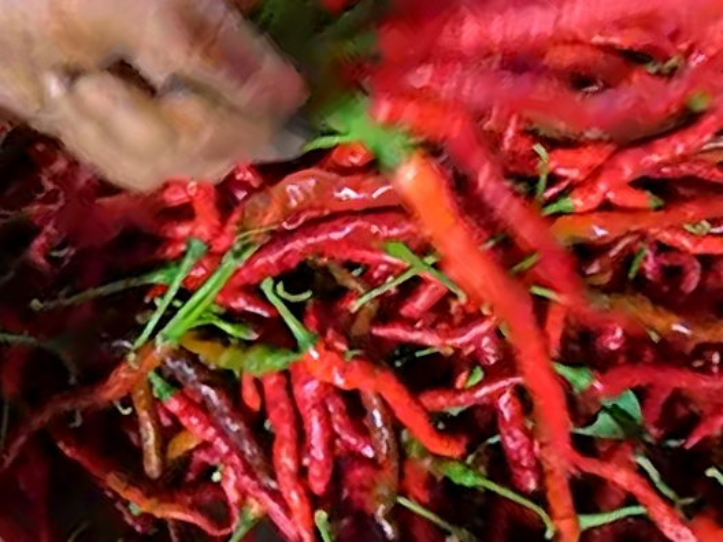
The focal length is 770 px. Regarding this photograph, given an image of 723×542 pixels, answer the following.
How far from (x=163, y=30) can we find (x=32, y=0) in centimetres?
3.0

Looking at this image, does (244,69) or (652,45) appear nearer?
(244,69)

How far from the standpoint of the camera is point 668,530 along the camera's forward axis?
0.296 m

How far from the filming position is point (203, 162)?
8.38 inches

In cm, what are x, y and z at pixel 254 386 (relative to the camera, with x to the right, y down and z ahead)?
(-5.3, 5.7, 37.9)

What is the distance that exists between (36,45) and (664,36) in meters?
0.247

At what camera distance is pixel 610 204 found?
34.1 cm

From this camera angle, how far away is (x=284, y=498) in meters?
0.352

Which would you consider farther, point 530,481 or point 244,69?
point 530,481

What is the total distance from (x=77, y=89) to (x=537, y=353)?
168 millimetres

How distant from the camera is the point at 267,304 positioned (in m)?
0.368

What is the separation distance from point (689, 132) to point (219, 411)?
24.0 centimetres

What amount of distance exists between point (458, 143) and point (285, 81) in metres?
0.054

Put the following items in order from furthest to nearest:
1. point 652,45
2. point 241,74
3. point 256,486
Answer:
point 256,486 > point 652,45 > point 241,74

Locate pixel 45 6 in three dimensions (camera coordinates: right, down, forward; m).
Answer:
(-0.073, -0.061, 0.179)

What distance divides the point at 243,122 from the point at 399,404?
0.171 meters

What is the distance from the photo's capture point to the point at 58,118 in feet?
0.711

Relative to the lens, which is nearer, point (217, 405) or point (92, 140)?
point (92, 140)

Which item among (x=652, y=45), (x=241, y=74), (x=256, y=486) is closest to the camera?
(x=241, y=74)

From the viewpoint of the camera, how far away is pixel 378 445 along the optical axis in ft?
1.110

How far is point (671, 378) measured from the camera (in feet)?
1.149

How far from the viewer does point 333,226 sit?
1.072 ft

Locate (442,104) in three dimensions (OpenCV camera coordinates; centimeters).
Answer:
(2.3, -4.7, 21.9)
